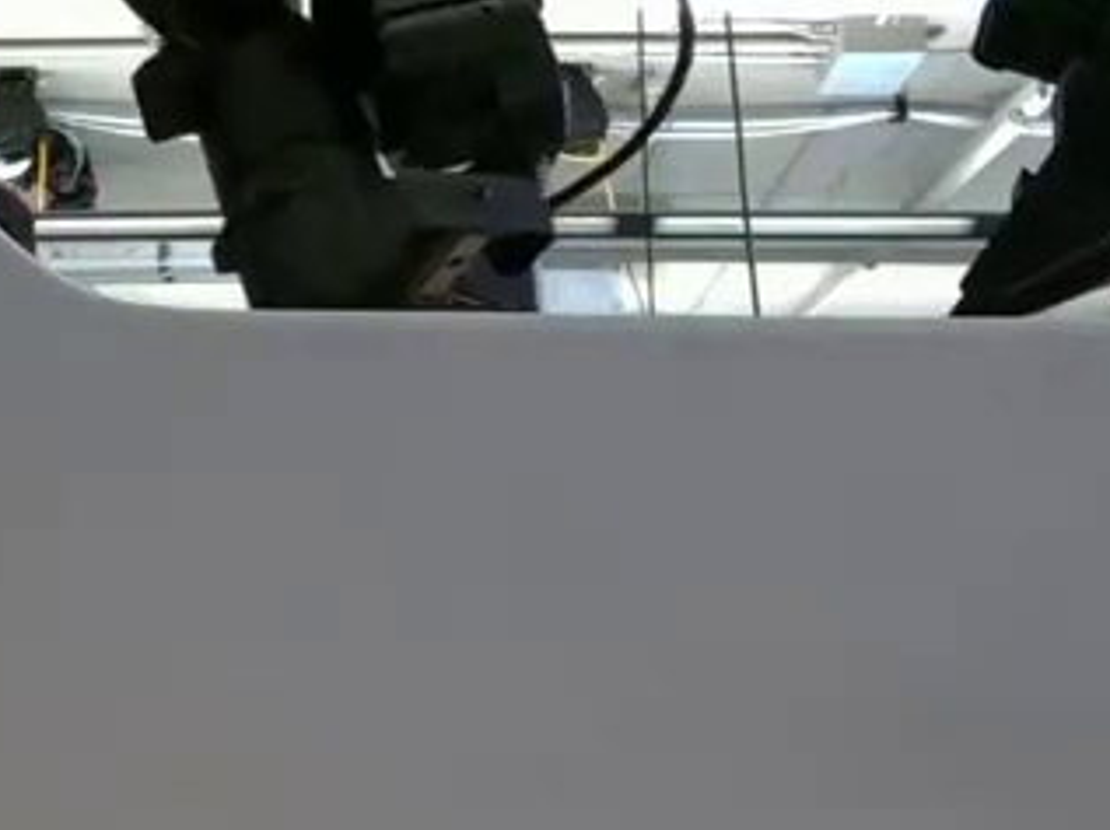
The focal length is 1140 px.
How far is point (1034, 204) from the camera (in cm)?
39.6
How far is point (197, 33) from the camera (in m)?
0.438
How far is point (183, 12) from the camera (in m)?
0.430
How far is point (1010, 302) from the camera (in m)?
0.457
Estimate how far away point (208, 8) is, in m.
0.418
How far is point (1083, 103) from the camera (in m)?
0.384
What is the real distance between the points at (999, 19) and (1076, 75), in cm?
7.4
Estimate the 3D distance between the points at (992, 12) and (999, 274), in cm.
11.5
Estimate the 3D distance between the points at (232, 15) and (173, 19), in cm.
3.5
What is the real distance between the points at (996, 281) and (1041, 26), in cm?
10.6
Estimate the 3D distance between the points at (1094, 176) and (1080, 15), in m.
0.068
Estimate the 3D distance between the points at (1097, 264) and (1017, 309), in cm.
3.5
